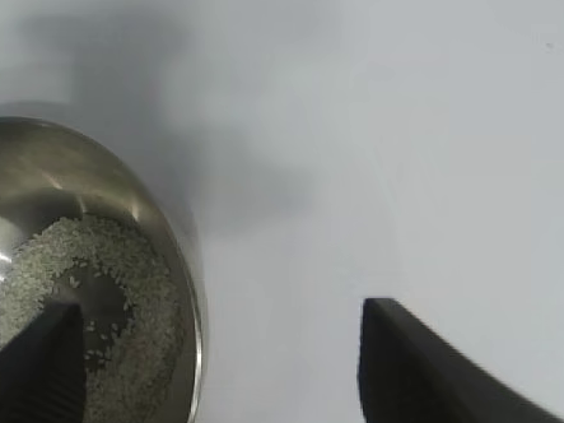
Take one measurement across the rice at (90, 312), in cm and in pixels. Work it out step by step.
Real size ≈ 8.5 cm
Endpoints: (24, 243), (166, 391)
Apparent size = √((166 − 24)² + (391 − 243)²) = 205 px
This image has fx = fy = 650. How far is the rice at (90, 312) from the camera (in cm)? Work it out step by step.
Depth = focal length × real size ÷ apparent size = 650 × 8.5 ÷ 205 = 27.0 cm
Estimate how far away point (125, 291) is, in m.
0.26
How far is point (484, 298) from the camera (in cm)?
22.7
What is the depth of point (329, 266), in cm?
24.2
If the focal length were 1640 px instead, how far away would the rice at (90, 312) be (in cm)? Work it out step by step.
Depth = focal length × real size ÷ apparent size = 1640 × 8.5 ÷ 205 = 68.0 cm
